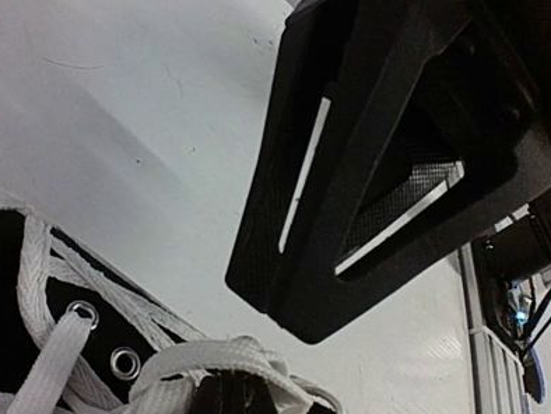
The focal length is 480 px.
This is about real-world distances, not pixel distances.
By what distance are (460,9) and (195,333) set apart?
0.105 m

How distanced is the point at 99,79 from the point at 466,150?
180 mm

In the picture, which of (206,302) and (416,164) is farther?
(206,302)

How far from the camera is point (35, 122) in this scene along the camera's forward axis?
17.7cm

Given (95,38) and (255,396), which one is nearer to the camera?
(255,396)

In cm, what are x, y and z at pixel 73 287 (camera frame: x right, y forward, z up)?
(-5.0, 11.1, -2.1)

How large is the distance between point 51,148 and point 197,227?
77 millimetres

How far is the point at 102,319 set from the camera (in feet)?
0.366

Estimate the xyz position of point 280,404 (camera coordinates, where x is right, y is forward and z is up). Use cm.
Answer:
(0.2, 9.5, -4.2)

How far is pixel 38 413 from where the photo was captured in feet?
0.266

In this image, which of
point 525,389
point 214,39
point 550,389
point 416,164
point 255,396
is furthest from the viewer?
point 550,389

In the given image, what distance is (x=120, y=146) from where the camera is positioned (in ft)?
0.682

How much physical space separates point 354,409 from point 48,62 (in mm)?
231

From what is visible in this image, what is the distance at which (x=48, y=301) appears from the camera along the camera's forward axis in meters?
0.103

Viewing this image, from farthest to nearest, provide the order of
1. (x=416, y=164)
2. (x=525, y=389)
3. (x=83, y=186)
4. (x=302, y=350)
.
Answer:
1. (x=525, y=389)
2. (x=302, y=350)
3. (x=83, y=186)
4. (x=416, y=164)

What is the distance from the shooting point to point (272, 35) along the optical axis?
0.412 meters

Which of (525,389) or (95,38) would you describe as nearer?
(95,38)

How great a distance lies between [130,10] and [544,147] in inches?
9.92

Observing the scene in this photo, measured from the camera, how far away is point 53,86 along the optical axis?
0.193 metres

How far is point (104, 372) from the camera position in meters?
0.104

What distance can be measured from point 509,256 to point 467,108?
1.358 feet

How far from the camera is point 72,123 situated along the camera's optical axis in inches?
7.56

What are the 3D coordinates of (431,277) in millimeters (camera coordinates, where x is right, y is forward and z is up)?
(134, 396, -63)
